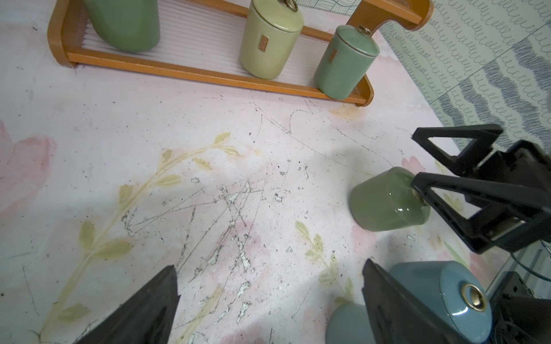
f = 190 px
Do I correct left or right to get aligned with the green canister @ (x=125, y=20)? Easy: left.
Quick check: fingertips to the green canister @ (x=125, y=20), along the approach axis, how far? About 204 mm, forward only.
